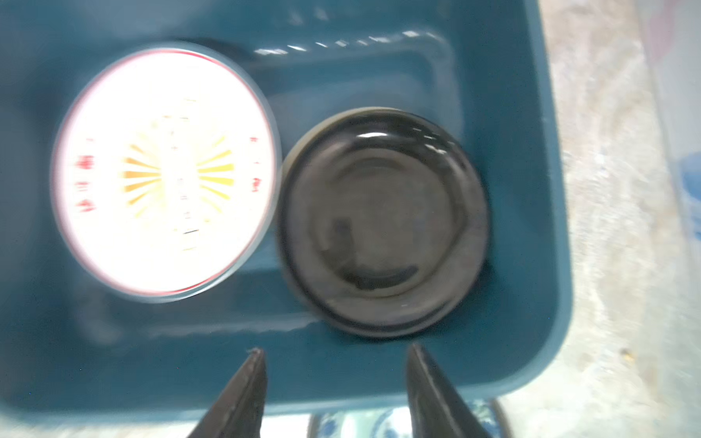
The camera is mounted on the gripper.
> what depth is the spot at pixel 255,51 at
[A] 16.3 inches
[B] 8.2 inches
B
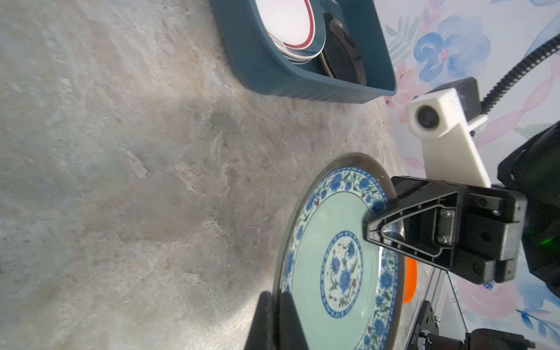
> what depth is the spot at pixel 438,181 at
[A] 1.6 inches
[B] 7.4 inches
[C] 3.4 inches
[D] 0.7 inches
B
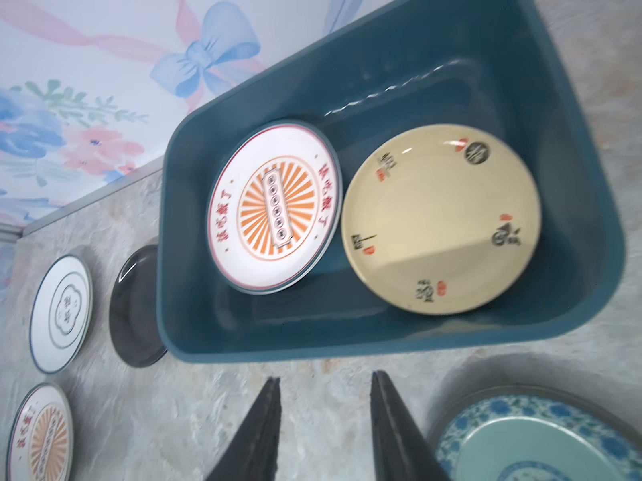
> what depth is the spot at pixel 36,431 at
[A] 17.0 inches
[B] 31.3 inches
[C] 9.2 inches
A
